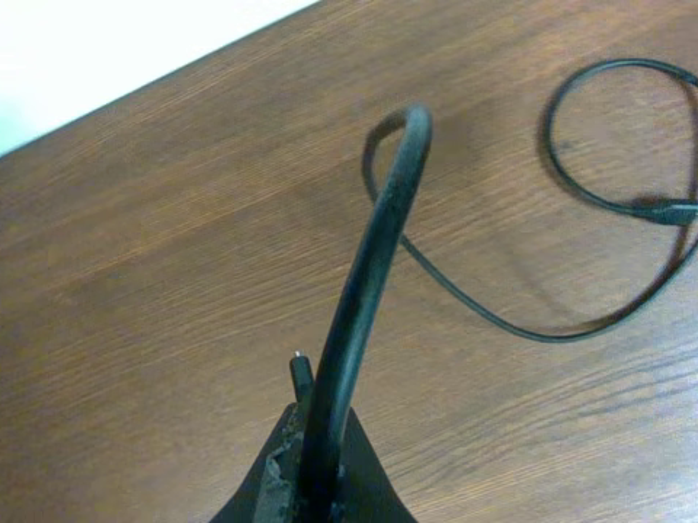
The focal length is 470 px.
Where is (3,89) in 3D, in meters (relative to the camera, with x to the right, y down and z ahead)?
(-0.290, -0.145, 0.380)

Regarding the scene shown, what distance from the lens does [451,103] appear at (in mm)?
407

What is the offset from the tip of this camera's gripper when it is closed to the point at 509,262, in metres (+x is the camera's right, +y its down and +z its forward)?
(0.135, -0.033, 0.294)

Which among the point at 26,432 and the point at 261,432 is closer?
the point at 261,432

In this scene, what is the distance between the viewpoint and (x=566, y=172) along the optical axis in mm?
391

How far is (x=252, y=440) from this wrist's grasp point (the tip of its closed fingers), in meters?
0.34

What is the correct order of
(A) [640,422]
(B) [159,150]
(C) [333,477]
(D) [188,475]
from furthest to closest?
(B) [159,150], (D) [188,475], (A) [640,422], (C) [333,477]

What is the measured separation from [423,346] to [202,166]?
25.4 centimetres

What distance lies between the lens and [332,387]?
72 mm

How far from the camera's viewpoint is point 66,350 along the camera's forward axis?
428 mm

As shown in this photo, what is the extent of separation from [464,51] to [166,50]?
0.861 ft

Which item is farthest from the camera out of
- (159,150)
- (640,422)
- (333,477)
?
(159,150)

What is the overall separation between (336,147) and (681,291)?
297mm

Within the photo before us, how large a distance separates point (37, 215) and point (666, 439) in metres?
0.58

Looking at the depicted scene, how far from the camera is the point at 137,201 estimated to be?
1.420ft

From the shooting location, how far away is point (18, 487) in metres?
0.42

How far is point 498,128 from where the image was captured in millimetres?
400

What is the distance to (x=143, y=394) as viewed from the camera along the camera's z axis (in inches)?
16.35

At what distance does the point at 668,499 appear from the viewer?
0.36 metres

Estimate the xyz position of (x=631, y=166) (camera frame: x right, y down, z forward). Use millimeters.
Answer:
(226, -76, 385)

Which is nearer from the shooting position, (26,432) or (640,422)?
(640,422)

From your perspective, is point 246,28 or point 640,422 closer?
point 640,422

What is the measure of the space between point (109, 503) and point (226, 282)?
0.735ft

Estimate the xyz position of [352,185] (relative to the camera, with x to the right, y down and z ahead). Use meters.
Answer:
(0.003, -0.066, 0.410)

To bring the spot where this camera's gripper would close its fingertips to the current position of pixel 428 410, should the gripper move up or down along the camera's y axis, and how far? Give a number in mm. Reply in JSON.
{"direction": "down", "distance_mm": 87}

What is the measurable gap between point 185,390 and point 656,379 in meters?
0.38

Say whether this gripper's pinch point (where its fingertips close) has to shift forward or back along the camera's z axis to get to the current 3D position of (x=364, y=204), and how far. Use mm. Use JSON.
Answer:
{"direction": "forward", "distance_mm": 313}
